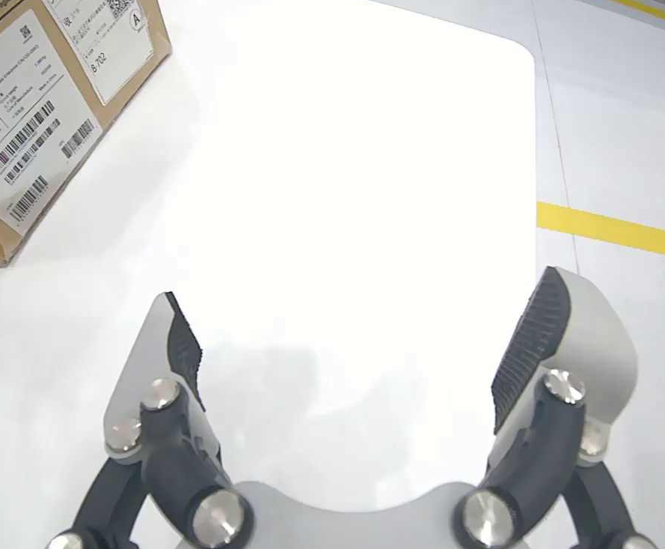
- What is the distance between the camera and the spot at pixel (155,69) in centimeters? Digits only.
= 32
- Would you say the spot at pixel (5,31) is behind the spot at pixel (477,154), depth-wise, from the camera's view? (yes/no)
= No
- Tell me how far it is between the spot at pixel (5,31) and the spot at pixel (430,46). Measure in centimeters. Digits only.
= 35
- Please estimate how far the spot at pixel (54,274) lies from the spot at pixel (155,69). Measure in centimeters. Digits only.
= 20
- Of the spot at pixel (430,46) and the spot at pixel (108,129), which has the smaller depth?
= spot at pixel (108,129)
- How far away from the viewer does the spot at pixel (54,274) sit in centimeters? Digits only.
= 25
